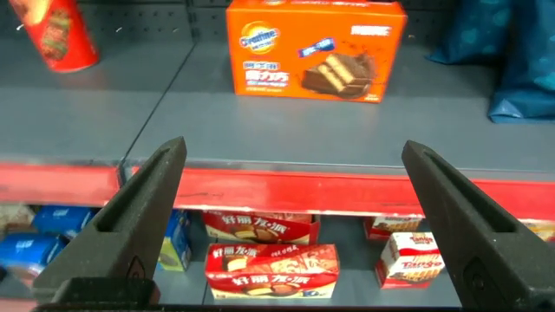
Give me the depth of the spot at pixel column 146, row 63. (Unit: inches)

16.7

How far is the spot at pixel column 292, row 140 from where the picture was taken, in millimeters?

285

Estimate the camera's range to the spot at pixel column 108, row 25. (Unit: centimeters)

48.1

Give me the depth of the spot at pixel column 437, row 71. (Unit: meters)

0.388

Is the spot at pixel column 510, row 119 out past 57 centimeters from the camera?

Nope.

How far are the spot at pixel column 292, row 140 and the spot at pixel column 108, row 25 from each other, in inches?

16.3

